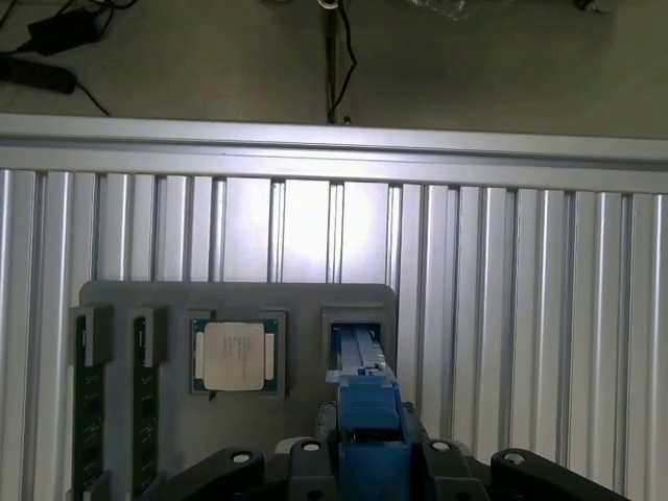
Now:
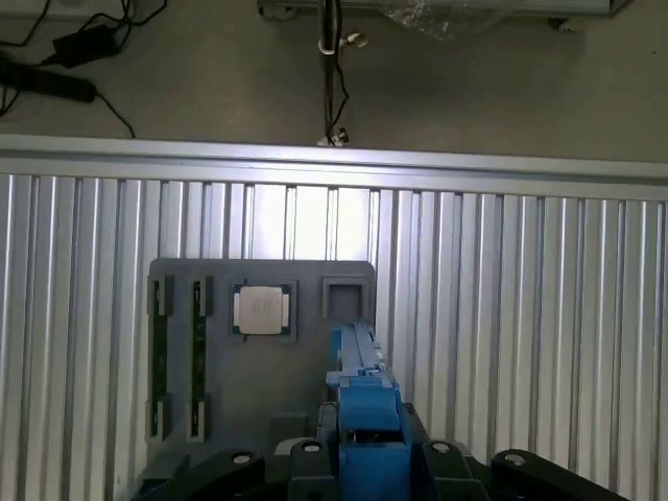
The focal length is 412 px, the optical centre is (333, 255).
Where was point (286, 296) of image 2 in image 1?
[270, 337]
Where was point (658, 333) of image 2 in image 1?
out of view
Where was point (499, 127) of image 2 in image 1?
[519, 118]
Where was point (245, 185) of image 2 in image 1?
[214, 179]
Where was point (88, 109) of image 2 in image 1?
[66, 100]
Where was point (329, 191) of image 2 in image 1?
[331, 186]
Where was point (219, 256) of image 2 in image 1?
[178, 277]
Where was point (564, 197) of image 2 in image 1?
[657, 193]
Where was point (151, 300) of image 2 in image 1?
[74, 344]
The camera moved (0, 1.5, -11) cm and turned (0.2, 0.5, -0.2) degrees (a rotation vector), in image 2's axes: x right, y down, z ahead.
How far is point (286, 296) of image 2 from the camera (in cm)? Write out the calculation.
Same point in image 1: (270, 337)
Lens distortion: small
With the camera's turn undone = (270, 337) rotated by (-0.2, -0.5, 0.2) degrees = (266, 338)
Parallax in y = 338 - 296 = 42 px
Pixels from centre = 338 - 255 = 83 px
Depth = (focal length * move down - pixels from centre * move ahead) / parallax = (412 * 1.5 - 83 * (-11)) / 42 = (618 - (-913)) / 42 = 1531 / 42 = 36.5 cm
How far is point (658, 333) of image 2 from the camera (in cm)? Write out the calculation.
Same point in image 1: out of view, so can't triangulate
Estimated depth: about 40.0 cm
